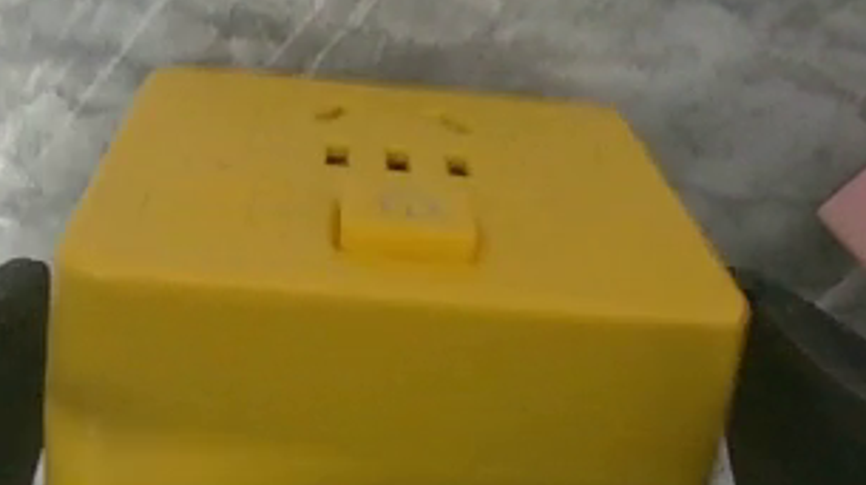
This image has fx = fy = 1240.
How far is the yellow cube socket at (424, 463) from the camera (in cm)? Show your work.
Real span ≈ 5.7 cm
Opposite edges: (46, 438), (706, 482)
Apparent span = √((706 - 46)² + (482 - 438)²) = 661 px
Distance from the camera = focal length · real span / apparent span = 1240 · 5.7 / 661 = 10.7 cm
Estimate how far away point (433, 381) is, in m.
0.10
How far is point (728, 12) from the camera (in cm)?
15.5
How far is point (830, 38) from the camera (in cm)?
15.7
